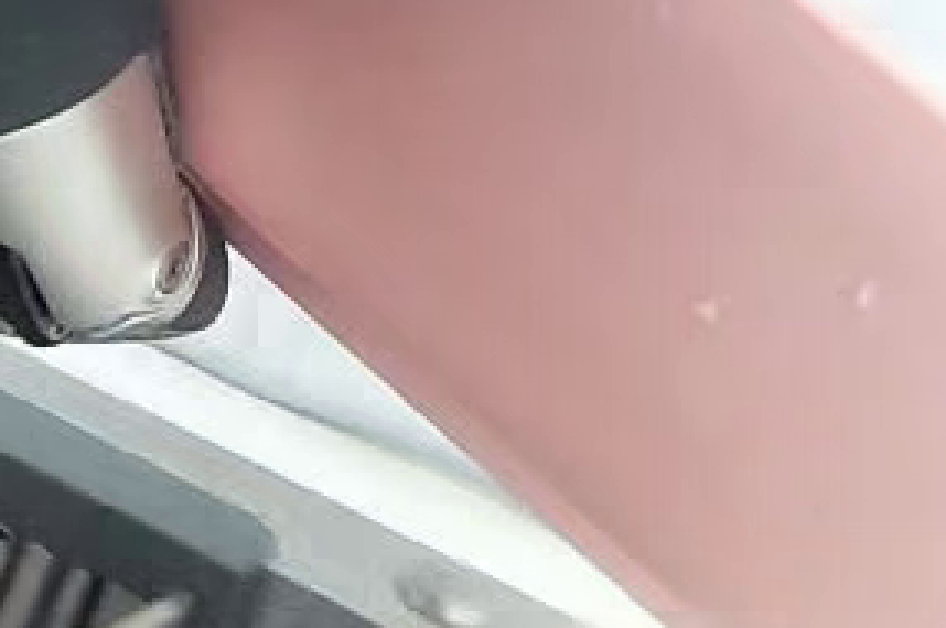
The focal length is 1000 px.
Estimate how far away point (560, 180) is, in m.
0.07
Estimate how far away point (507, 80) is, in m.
0.07
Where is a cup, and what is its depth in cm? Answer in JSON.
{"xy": [785, 335], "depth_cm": 6.9}
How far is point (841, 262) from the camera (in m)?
0.07
